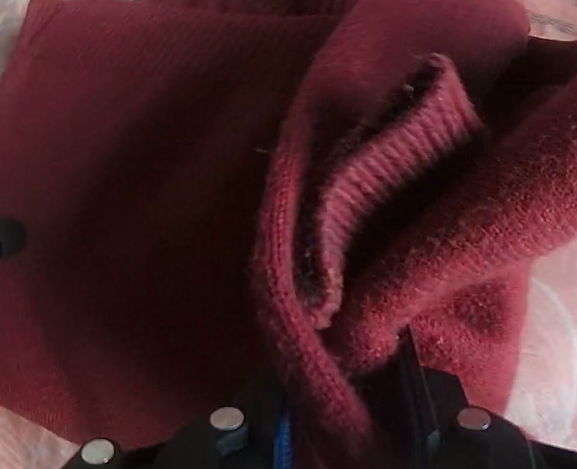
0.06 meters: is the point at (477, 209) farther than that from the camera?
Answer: yep
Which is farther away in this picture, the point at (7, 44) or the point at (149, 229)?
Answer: the point at (7, 44)
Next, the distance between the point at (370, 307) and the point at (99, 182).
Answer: 0.184 meters
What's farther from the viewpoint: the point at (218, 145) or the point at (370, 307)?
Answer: the point at (218, 145)
